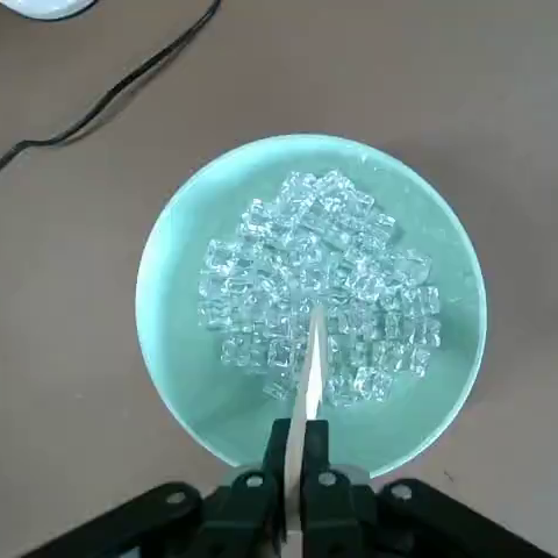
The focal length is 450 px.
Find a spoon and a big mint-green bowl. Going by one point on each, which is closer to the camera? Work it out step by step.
Spoon: pixel (312, 365), depth ≈ 17.0 cm
Big mint-green bowl: pixel (188, 385), depth ≈ 28.1 cm
Comparison: 17.0 < 28.1
Answer: spoon
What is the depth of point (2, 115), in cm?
36.9
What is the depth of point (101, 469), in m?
0.393
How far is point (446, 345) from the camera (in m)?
0.272
